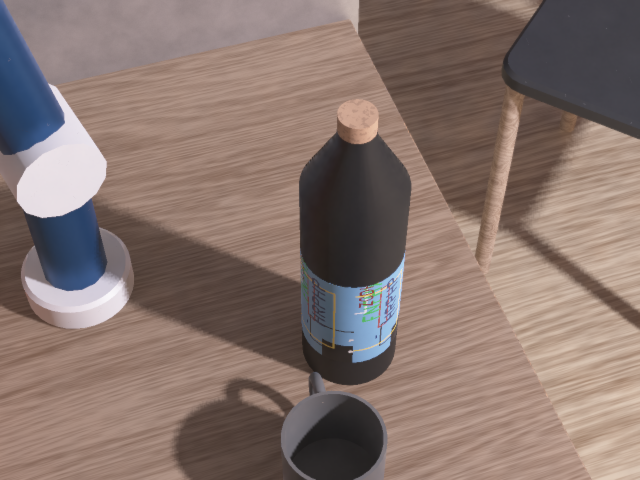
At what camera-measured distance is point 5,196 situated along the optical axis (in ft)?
3.834

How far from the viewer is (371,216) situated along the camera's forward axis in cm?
84.4

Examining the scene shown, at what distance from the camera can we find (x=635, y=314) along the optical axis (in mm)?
1835

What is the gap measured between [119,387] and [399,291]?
10.92 inches

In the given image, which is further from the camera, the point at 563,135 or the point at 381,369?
the point at 563,135

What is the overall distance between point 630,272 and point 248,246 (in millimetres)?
967

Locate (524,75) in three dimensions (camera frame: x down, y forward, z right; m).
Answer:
(-0.224, 1.521, 0.278)

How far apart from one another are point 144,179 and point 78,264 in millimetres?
185

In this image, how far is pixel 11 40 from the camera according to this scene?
0.818 metres

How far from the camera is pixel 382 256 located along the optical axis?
88.4cm

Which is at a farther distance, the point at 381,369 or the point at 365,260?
the point at 381,369

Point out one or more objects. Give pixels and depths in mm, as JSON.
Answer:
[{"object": "bottle", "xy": [352, 249], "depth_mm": 867}]

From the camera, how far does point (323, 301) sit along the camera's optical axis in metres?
0.935

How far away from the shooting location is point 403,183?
2.816 feet

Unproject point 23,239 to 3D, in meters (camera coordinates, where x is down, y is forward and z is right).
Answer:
(-0.001, 1.134, -0.301)

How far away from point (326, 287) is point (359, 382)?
14.7cm

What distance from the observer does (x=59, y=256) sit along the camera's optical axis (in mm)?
1009

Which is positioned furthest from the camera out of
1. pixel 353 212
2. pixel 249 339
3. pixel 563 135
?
pixel 563 135
